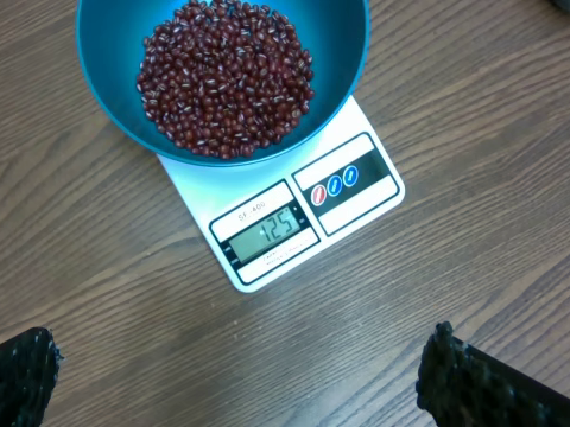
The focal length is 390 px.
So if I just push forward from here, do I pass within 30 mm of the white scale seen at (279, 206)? No.
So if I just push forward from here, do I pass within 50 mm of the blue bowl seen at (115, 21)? No.
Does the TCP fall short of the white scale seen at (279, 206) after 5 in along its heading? Yes.
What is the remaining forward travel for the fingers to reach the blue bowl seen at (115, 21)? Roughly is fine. Looks like 21 cm.
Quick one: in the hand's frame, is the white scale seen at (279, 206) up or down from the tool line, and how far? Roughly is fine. Move the gripper 5 cm down.
